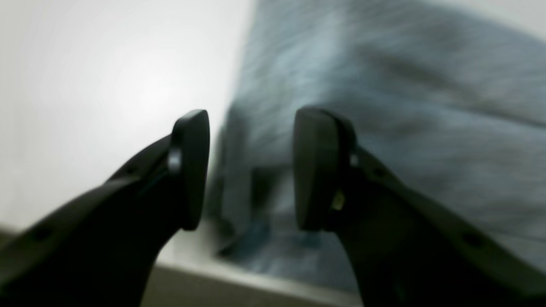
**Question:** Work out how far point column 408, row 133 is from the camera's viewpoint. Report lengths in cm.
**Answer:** It's roughly 15.5 centimetres from the lens.

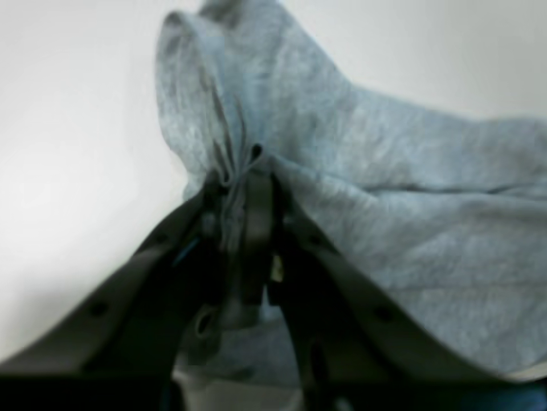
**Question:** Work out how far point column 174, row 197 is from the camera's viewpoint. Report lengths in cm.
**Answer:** It's roughly 14.3 centimetres from the lens.

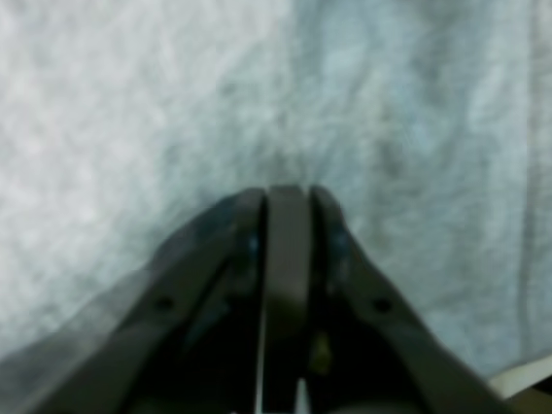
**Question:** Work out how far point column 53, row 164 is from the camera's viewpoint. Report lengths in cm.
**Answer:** It's roughly 12.1 centimetres from the lens.

